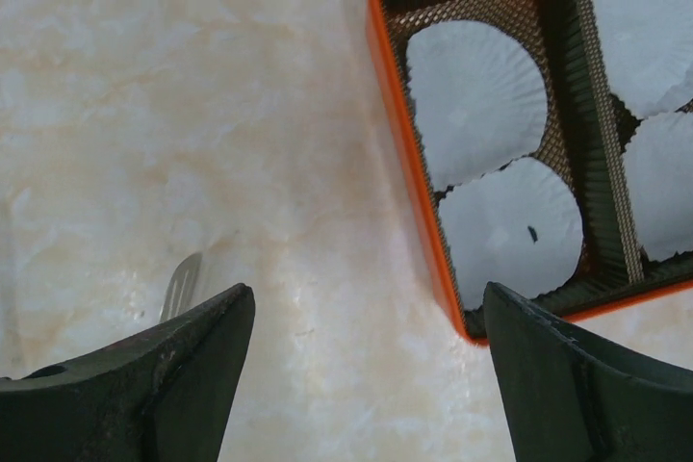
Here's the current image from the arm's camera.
Q: What is the projected distance from the fingertips to the slotted metal utensil at (185, 276) along the approach direction? A rough figure will do.
A: Roughly 7 centimeters ahead of the tips.
Q: By how much, and which way, is the slotted metal utensil at (185, 276) off to the side of the gripper? A rough figure will do.
A: Something like 12 centimeters left.
